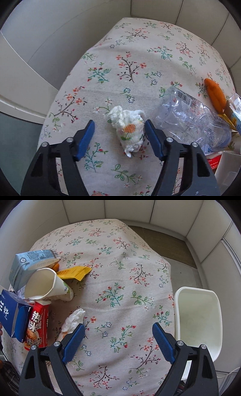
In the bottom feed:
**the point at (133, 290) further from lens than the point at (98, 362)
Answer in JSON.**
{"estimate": true}

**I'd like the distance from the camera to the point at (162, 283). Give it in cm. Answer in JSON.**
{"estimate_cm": 18.2}

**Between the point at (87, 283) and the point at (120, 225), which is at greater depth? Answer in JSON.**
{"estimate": "point at (120, 225)"}

